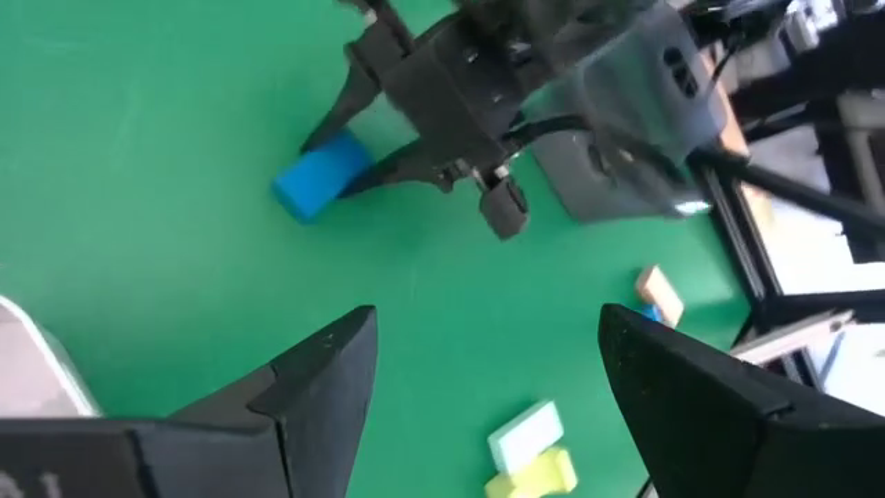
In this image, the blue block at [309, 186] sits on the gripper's left.
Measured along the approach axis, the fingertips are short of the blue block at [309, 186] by 0.169 m.
